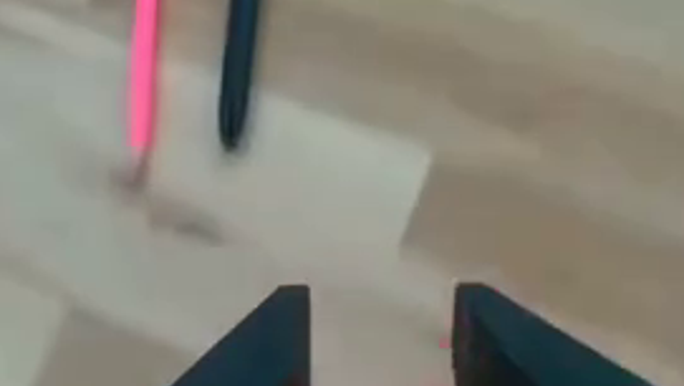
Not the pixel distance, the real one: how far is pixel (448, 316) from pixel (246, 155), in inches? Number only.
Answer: 3.4
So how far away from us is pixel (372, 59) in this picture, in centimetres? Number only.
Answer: 27.3
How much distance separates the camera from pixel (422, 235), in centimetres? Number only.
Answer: 26.0
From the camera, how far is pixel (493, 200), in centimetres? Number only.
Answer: 25.6
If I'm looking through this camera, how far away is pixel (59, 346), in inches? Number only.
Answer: 11.1
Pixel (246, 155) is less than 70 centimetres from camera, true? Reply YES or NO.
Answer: YES
